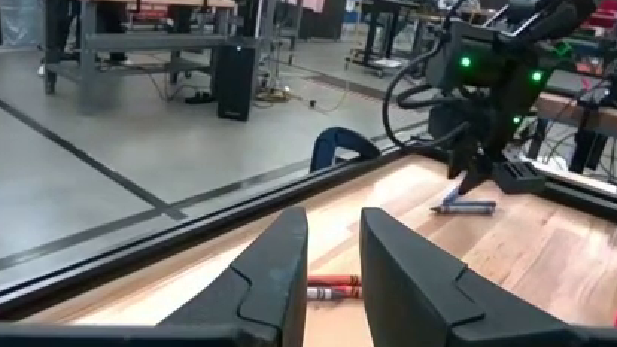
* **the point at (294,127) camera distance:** 392 cm.
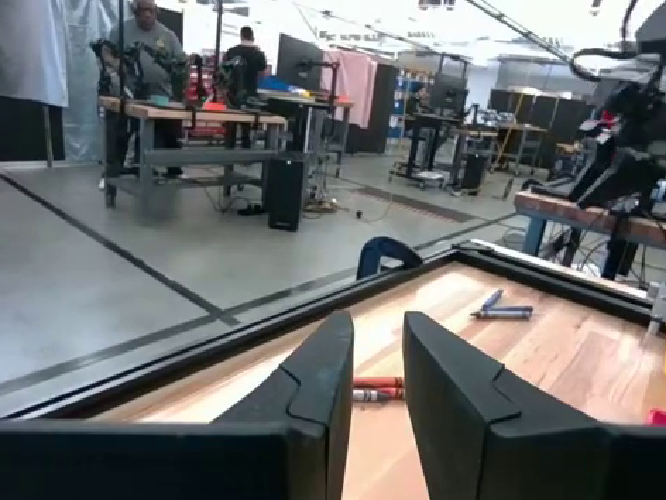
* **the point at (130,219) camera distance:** 364 cm.
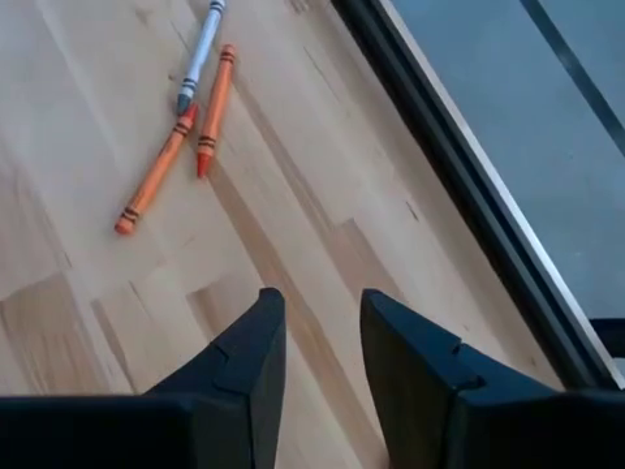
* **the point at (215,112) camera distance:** 26 cm.
